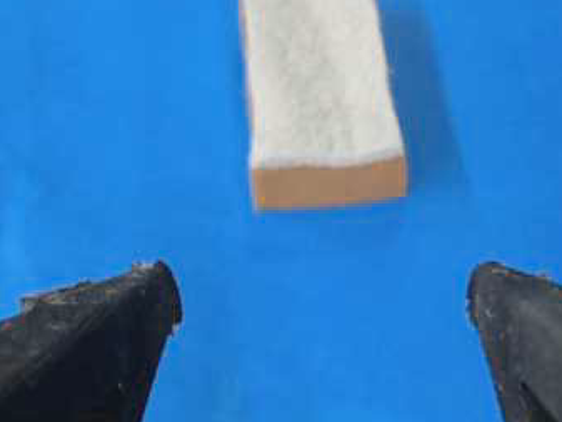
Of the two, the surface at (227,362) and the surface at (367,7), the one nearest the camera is the surface at (227,362).
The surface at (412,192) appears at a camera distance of 15.9 inches.
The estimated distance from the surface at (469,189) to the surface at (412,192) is 0.8 inches.
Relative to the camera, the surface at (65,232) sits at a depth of 15.9 inches.
